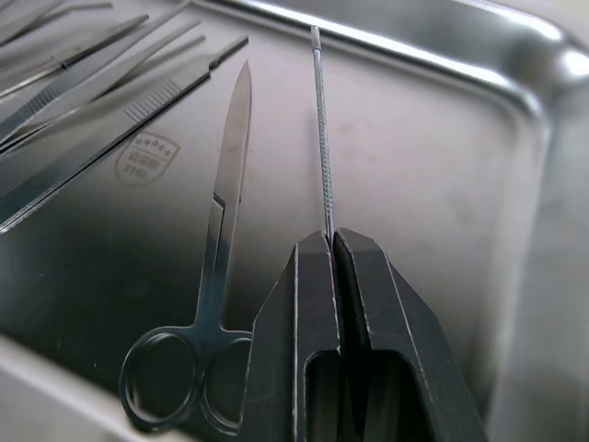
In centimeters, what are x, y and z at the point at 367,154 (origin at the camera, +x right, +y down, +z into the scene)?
(2.8, -2.5, 13.8)

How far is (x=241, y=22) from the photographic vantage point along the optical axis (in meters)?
0.171

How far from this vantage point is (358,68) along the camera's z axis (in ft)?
0.520

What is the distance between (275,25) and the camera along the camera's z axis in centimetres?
16.8

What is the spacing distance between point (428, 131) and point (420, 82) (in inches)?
0.98

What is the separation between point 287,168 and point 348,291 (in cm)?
6.8

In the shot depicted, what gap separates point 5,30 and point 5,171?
9.2 cm

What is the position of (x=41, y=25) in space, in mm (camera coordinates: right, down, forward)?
(-126, -96, 175)

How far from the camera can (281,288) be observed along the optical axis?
0.229 feet

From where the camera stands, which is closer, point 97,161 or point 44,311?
point 44,311

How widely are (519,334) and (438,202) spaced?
0.162ft

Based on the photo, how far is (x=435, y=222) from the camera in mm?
125

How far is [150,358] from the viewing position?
0.094 m

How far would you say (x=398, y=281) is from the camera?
0.070m

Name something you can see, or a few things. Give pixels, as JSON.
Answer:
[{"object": "thin probe", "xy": [321, 129]}]

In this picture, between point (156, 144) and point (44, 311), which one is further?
point (156, 144)

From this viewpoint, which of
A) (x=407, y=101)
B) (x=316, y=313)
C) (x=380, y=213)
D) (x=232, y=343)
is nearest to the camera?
(x=316, y=313)

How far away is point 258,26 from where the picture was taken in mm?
169
